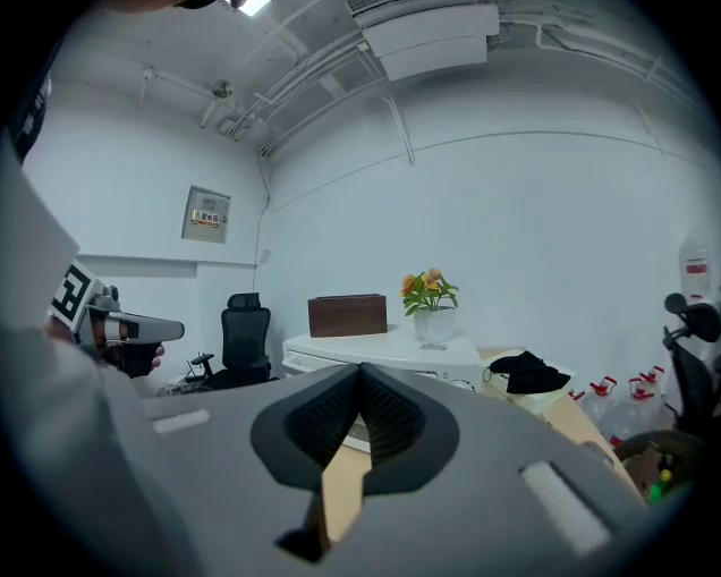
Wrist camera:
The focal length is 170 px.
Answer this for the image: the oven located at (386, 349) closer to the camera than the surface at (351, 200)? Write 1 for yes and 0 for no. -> 1
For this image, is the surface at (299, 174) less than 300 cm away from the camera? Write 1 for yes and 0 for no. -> 1
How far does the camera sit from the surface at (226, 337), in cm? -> Approx. 139.3 cm
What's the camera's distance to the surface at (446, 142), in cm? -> Approx. 91.7 cm
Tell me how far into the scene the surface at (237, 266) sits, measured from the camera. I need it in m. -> Approx. 1.673 m
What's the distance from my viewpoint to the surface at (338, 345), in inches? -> Approx. 14.5 in
